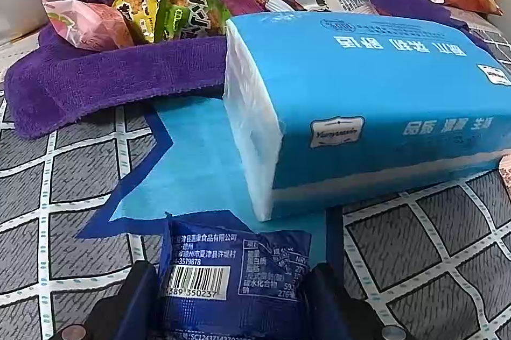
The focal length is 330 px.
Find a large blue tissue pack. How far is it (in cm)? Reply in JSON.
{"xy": [342, 107], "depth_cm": 10.0}
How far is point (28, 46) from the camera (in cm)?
25.4
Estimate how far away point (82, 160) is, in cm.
15.7
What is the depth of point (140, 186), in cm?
14.7
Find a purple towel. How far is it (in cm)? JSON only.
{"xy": [61, 83], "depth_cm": 14.9}
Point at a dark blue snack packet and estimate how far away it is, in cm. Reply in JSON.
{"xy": [231, 291], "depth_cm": 10.0}
